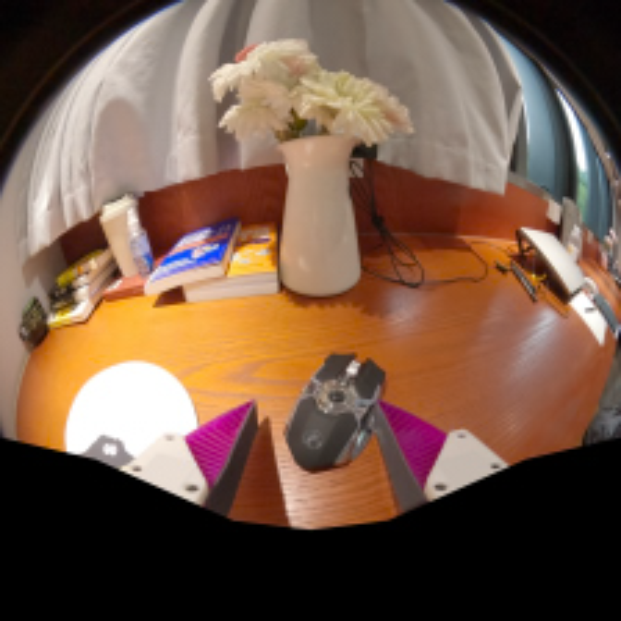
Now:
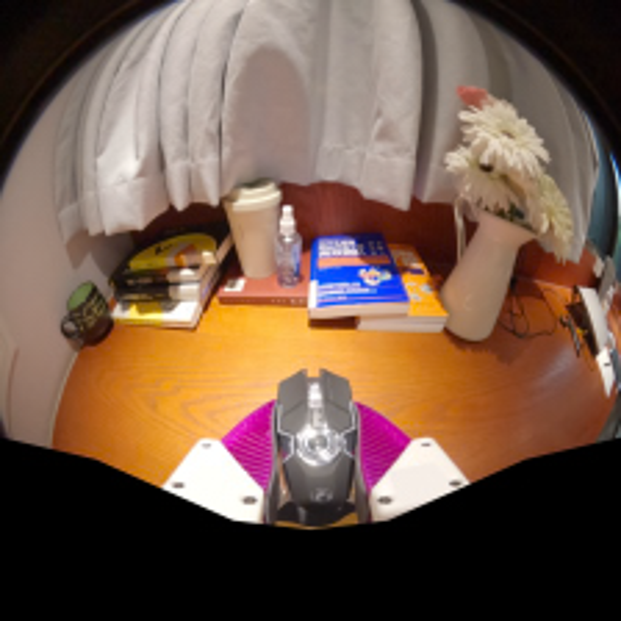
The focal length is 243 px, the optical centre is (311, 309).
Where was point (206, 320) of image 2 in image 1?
[97, 315]
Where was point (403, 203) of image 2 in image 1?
[196, 172]
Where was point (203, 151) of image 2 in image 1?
[78, 184]
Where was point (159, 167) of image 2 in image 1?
[58, 202]
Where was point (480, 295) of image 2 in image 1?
[304, 236]
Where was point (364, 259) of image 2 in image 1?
[207, 240]
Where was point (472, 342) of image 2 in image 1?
[319, 297]
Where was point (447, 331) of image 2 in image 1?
[287, 290]
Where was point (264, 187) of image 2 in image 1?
[121, 199]
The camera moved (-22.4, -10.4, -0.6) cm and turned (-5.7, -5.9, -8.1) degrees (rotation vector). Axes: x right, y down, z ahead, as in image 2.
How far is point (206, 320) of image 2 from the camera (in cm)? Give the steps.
In image 1: (97, 315)
Lens distortion: too large to triangulate
Depth ≈ 38.9 cm
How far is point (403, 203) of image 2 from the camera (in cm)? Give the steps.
In image 1: (196, 172)
Lens distortion: too large to triangulate
Depth ≈ 27.5 cm
